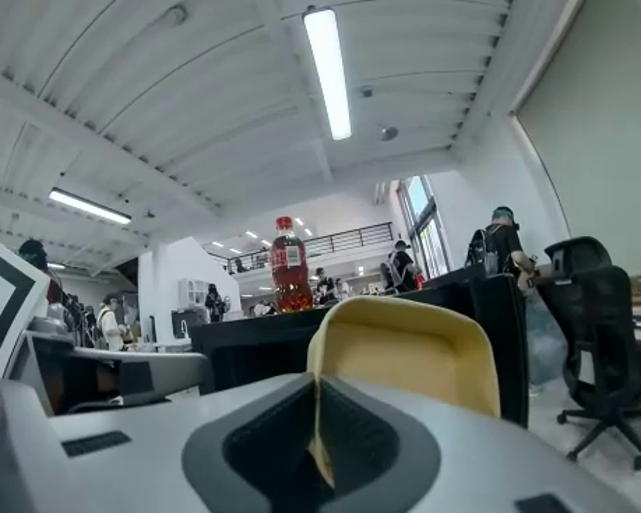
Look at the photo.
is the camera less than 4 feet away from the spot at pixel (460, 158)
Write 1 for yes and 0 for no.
0

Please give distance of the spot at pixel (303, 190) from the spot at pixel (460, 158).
7.5 feet

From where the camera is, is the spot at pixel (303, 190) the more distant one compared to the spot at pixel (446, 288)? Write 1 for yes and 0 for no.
1

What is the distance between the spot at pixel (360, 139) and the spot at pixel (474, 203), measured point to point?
5.7 feet

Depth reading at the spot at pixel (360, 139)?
7.8 feet

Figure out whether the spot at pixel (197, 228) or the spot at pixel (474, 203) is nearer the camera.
the spot at pixel (474, 203)

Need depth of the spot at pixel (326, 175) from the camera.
9.0 feet

